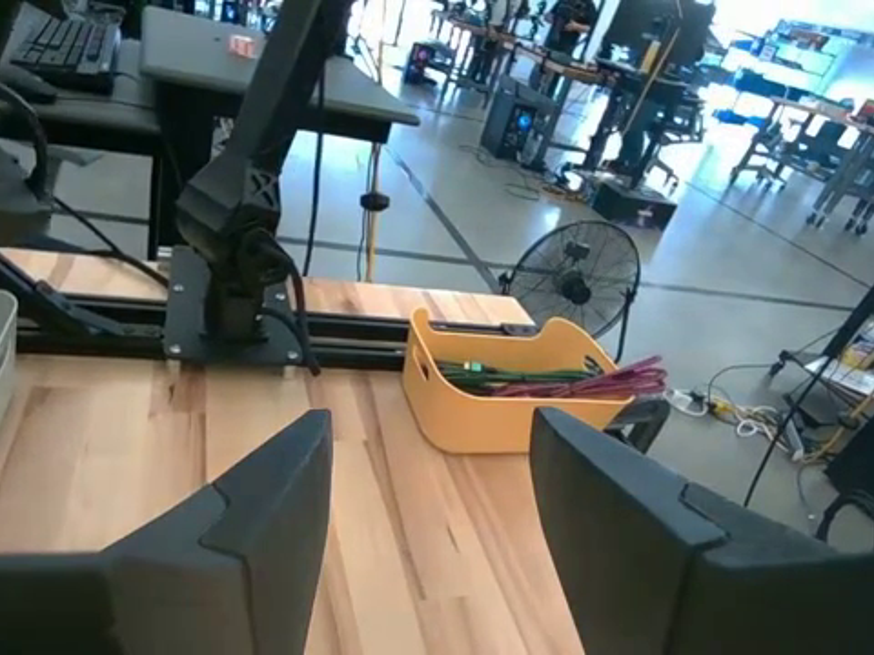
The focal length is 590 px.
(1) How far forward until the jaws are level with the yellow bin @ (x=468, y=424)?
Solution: 35.1 cm
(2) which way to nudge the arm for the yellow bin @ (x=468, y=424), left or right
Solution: Right
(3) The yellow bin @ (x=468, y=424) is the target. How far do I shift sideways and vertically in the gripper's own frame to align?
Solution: Right 6.5 cm / down 19.9 cm
